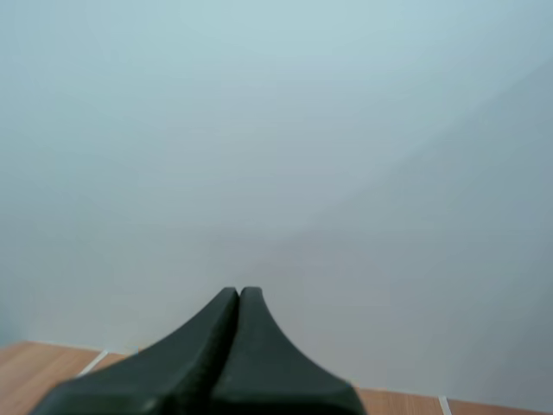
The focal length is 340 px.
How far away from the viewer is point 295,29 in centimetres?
44.1

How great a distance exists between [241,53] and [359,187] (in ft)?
0.817

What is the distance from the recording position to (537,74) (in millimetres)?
407

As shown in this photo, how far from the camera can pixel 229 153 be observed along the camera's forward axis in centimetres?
50.2

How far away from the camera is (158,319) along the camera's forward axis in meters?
0.599

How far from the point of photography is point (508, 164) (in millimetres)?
438

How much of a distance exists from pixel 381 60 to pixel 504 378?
19.62 inches

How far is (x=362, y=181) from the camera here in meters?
0.479

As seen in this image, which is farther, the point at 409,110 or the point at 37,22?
the point at 37,22

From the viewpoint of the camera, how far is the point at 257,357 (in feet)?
0.220

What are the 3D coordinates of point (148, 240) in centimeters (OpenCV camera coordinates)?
(-22.2, 5.1, 56.7)

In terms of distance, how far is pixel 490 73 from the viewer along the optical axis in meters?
0.415

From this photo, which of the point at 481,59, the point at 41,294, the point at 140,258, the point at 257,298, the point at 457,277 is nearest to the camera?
the point at 257,298

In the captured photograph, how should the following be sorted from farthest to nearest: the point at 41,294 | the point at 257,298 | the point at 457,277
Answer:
the point at 41,294
the point at 457,277
the point at 257,298

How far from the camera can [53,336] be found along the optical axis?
657 millimetres

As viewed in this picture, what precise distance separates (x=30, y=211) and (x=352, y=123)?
22.85 inches

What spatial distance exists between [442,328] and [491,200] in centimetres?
20.3

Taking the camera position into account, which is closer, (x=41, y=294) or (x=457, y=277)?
(x=457, y=277)

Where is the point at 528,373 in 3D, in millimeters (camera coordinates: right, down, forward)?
(370, 241, 492)

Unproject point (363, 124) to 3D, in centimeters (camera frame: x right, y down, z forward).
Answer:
(11.6, -11.8, 45.7)

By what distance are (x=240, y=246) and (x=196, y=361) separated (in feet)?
1.560

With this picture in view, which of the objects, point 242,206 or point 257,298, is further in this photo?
point 242,206

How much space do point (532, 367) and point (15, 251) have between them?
89.8 centimetres
